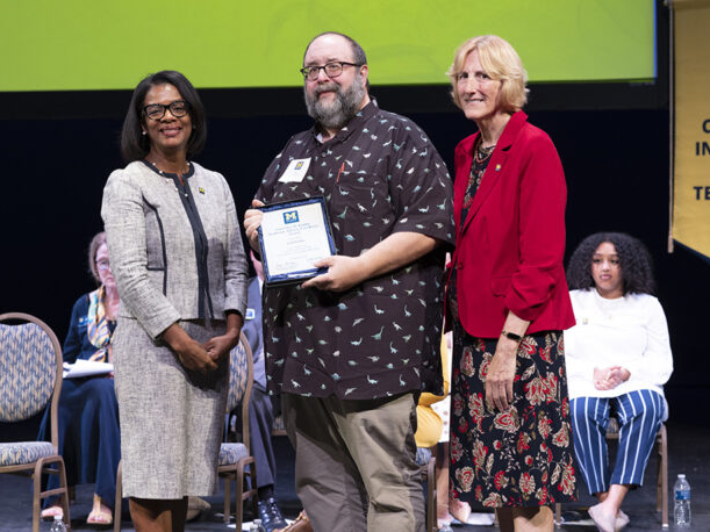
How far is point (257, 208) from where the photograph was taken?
8.08 ft

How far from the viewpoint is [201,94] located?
528 centimetres

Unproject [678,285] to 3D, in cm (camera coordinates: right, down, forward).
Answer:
(310, 18, 931)

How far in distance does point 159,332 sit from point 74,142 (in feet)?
24.5

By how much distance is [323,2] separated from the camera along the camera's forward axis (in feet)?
16.9

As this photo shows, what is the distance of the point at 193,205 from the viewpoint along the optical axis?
2736 mm

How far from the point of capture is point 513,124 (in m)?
2.45

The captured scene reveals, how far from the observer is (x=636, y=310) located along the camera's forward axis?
4527 mm

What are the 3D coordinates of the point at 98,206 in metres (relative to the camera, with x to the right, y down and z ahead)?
(-2.55, -0.60, 9.53)

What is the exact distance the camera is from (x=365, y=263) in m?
2.28

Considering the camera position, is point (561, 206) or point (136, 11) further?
point (136, 11)

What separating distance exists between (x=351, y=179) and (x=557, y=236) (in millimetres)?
524

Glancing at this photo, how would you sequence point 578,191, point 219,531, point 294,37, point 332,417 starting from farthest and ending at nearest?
point 578,191, point 294,37, point 219,531, point 332,417

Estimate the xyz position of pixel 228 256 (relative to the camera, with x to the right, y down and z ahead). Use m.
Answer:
(-0.37, -0.03, 2.84)

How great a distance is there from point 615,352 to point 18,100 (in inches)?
134

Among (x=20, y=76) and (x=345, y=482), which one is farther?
(x=20, y=76)

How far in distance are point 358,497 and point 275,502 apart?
6.85ft

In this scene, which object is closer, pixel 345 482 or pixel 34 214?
pixel 345 482

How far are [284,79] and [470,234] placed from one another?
301 cm

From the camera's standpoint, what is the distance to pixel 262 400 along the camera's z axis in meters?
4.46

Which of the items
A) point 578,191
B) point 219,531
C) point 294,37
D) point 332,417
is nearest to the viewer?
point 332,417

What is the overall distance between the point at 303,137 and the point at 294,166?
4.9 inches

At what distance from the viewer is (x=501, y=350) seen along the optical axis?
2360 mm
